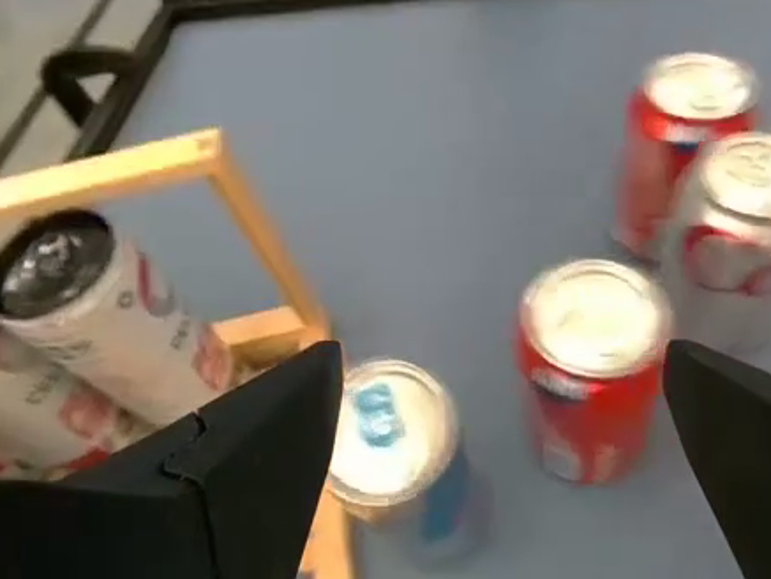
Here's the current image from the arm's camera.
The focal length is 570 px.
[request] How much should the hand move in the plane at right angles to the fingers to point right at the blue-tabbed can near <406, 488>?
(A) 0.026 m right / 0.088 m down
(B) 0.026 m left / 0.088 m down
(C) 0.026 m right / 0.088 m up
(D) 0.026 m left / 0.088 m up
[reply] (B)
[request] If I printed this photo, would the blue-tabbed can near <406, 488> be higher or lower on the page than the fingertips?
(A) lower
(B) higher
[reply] (A)
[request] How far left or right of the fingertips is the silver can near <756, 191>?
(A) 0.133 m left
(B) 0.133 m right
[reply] (B)
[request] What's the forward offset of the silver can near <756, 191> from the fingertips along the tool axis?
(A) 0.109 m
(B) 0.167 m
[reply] (B)
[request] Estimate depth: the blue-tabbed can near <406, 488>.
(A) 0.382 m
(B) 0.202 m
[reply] (B)
